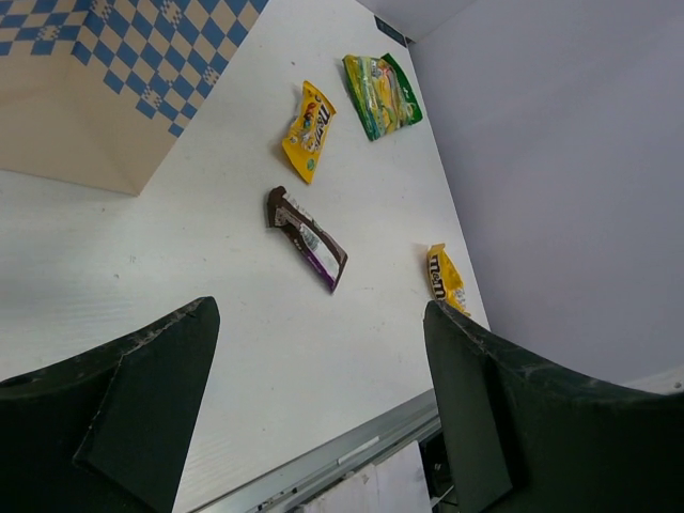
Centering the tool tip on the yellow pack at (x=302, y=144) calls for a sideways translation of 3.5 centimetres left.
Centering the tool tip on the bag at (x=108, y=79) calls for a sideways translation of 13.6 centimetres left.
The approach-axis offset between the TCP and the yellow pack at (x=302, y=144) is 35.2 centimetres.
